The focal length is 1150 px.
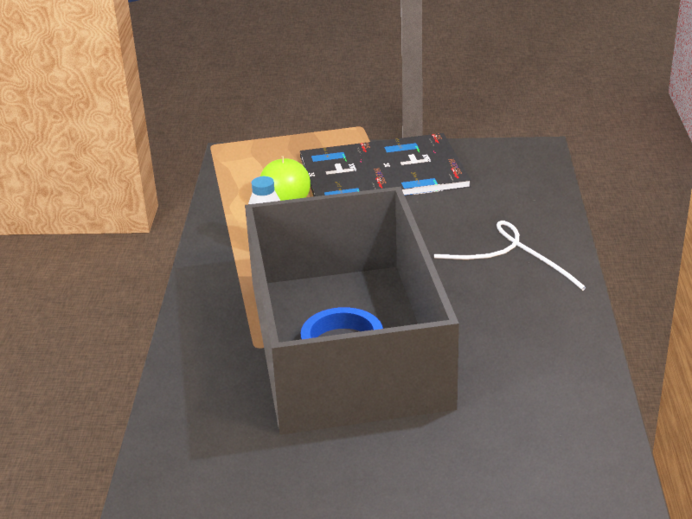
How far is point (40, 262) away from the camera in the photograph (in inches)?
116.77

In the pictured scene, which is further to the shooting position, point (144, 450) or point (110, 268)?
point (110, 268)

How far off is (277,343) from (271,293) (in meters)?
0.286

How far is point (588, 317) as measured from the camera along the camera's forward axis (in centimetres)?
141.7

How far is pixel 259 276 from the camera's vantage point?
130.6 centimetres

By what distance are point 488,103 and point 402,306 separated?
7.554 feet

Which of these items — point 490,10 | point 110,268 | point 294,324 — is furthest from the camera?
point 490,10

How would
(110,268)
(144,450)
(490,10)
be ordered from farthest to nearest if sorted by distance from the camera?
(490,10), (110,268), (144,450)

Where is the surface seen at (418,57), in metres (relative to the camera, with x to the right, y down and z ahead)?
(0.191, -0.535, 3.040)

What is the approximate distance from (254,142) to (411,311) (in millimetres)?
531

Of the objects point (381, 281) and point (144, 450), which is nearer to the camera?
point (144, 450)

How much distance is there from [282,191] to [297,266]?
0.168m

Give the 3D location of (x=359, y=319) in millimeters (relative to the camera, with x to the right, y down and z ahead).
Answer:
(16, 73, 1397)

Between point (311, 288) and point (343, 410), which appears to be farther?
point (311, 288)

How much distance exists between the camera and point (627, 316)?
2.679m

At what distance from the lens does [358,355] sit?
1218mm

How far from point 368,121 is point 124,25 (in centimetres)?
98.1

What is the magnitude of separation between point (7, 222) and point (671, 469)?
1.858m

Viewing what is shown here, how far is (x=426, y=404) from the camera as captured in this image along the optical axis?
127.1 centimetres

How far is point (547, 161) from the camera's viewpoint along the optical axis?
5.755 ft

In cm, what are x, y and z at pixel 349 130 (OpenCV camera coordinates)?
(0.5, -21.0, 186.6)

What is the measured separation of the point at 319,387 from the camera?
4.044ft

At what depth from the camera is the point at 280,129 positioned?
355.0 cm
